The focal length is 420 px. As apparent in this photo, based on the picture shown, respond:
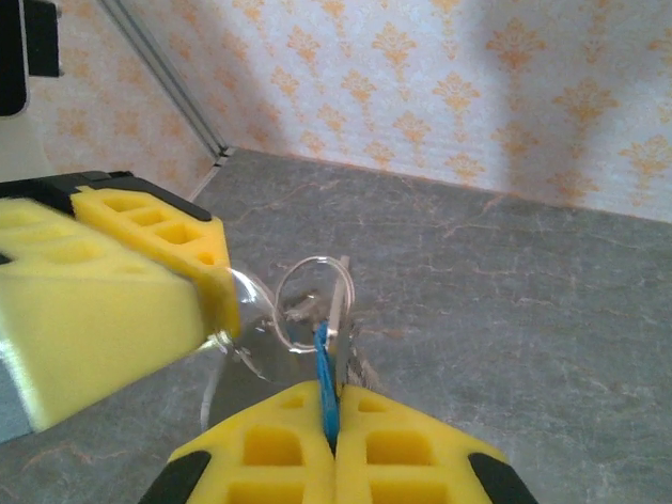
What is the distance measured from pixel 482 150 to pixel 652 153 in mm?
187

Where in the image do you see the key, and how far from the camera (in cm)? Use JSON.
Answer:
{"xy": [325, 372], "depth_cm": 7.9}

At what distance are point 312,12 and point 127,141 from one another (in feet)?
1.512

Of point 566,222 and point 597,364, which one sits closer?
point 597,364

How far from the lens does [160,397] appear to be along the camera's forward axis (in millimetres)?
587

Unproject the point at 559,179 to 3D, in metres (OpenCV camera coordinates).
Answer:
(0.285, -0.092, 0.527)

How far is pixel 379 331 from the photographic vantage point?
21.03 inches

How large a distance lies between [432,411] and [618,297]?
24.4 centimetres

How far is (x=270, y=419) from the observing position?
0.074 m

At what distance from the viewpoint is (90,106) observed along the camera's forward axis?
0.719m

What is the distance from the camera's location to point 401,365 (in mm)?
498

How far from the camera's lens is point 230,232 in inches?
28.78

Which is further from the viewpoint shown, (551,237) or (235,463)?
(551,237)

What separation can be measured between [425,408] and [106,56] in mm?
759

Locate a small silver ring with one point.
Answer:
(313, 286)

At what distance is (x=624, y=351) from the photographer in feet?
1.405

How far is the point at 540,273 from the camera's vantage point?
1.661ft

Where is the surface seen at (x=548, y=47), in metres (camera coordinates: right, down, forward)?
(0.211, -0.203, 0.407)

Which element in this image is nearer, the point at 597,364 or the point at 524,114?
the point at 597,364
